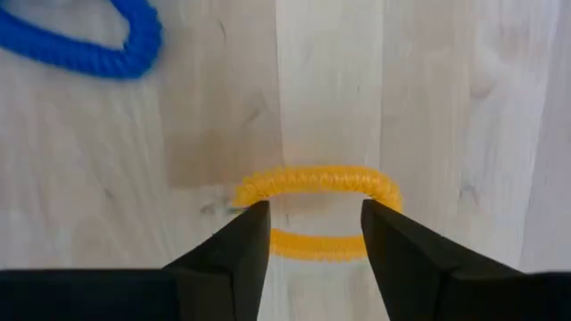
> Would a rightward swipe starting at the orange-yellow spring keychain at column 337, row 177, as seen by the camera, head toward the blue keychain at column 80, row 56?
no
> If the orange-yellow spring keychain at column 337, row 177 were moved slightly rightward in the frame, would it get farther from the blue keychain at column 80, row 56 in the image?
yes
